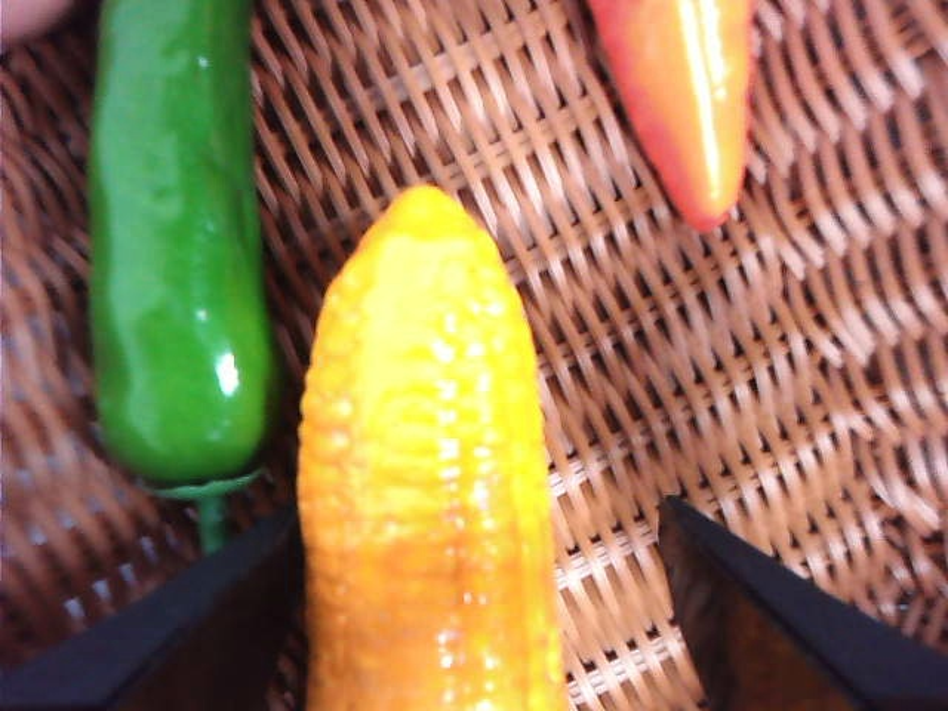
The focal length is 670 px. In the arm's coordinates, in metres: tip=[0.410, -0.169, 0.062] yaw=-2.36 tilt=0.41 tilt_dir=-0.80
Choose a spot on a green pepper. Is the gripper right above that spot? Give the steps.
Green pepper: pixel (171, 252)
Spot straight below the gripper: (490, 518)
Offset right in the image ≈ -0.053 m
Offset up in the image ≈ 0.047 m
Image right, in the arm's axes = (cos(yaw), sin(yaw)) = (cos(-2.36), sin(-2.36)) = (-0.710, -0.704)
Image up, in the arm's axes = (-sin(yaw), cos(yaw)) = (0.704, -0.710)
Move = offset right * image right + offset up * image up = -0.053 * (-0.710, -0.704) + 0.047 * (0.704, -0.710) = (0.071, 0.004) m
Goal = tip + move = (0.410, -0.169) + (0.071, 0.004) = (0.481, -0.165) m
Length of the move = sqrt(0.071^2 + 0.004^2) = 0.071 m
Lined up (within 0.02 m)? 0.071 >= 0.02, so no
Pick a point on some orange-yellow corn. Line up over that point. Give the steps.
Orange-yellow corn: pixel (430, 489)
Spot straight below the gripper: (490, 518)
Offset right in the image ≈ -0.009 m
Offset up in the image ≈ 0.010 m
Image right, in the arm's axes = (cos(yaw), sin(yaw)) = (cos(-2.36), sin(-2.36)) = (-0.710, -0.704)
Image up, in the arm's axes = (-sin(yaw), cos(yaw)) = (0.704, -0.710)
Move = offset right * image right + offset up * image up = -0.009 * (-0.710, -0.704) + 0.010 * (0.704, -0.710) = (0.013, -0.001) m
Goal = tip + move = (0.410, -0.169) + (0.013, -0.001) = (0.423, -0.170) m
Length of the move = sqrt(0.013^2 + (-0.001)^2) = 0.013 m
Lined up already (within 0.02 m)? 0.013 < 0.02, so yes
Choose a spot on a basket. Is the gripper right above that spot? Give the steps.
Basket: pixel (667, 371)
Spot straight below the gripper: (490, 518)
Offset right in the image ≈ 0.038 m
Offset up in the image ≈ 0.027 m
Image right, in the arm's axes = (cos(yaw), sin(yaw)) = (cos(-2.36), sin(-2.36)) = (-0.710, -0.704)
Image up, in the arm's axes = (-sin(yaw), cos(yaw)) = (0.704, -0.710)
Move = offset right * image right + offset up * image up = 0.038 * (-0.710, -0.704) + 0.027 * (0.704, -0.710) = (-0.008, -0.046) m
Goal = tip + move = (0.410, -0.169) + (-0.008, -0.046) = (0.402, -0.215) m
Length of the move = sqrt((-0.008)^2 + (-0.046)^2) = 0.047 m
Lined up (within 0.02 m)? 0.047 >= 0.02, so no
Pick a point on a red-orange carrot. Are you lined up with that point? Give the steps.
Red-orange carrot: pixel (685, 89)
Spot straight below the gripper: (490, 518)
Offset right in the image ≈ 0.036 m
Offset up in the image ≈ 0.078 m
Image right, in the arm's axes = (cos(yaw), sin(yaw)) = (cos(-2.36), sin(-2.36)) = (-0.710, -0.704)
Image up, in the arm's axes = (-sin(yaw), cos(yaw)) = (0.704, -0.710)
Move = offset right * image right + offset up * image up = 0.036 * (-0.710, -0.704) + 0.078 * (0.704, -0.710) = (0.029, -0.081) m
Goal = tip + move = (0.410, -0.169) + (0.029, -0.081) = (0.439, -0.250) m
Length of the move = sqrt(0.029^2 + (-0.081)^2) = 0.086 m
Lined up (within 0.02 m)? 0.086 >= 0.02, so no
